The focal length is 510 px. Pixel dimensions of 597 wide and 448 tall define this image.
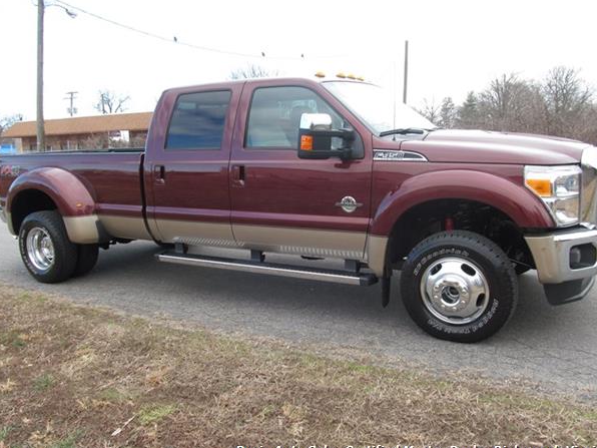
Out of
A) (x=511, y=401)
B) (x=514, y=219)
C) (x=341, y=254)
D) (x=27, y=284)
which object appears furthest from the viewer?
(x=27, y=284)

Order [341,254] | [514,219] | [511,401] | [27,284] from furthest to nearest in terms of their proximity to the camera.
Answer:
1. [27,284]
2. [341,254]
3. [514,219]
4. [511,401]

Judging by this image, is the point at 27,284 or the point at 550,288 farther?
the point at 27,284

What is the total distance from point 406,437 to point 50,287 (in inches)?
176

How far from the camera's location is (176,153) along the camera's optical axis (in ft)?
15.7

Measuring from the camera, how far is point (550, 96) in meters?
18.1

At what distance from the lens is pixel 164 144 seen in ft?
16.1

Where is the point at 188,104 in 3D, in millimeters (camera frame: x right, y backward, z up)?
(-1053, -4850, 1144)

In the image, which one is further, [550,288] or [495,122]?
[495,122]

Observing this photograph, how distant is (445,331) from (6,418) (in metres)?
2.84

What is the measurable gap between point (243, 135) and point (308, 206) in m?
0.91

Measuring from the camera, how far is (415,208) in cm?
381

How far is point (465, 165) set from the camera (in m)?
3.52

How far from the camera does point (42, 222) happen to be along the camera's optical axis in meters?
5.52

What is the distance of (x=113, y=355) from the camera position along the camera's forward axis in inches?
141

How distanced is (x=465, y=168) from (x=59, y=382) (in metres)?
3.03

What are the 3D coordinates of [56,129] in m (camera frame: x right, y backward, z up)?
(-21.53, -45.04, 8.38)

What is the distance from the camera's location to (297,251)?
4.34 meters

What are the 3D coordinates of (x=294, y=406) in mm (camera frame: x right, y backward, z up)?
(-19, -2800, -1008)

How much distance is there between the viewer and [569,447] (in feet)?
7.77

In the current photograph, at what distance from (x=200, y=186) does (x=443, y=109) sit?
2566cm

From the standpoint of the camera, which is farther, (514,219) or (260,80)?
(260,80)

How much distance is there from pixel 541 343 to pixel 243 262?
2534 mm
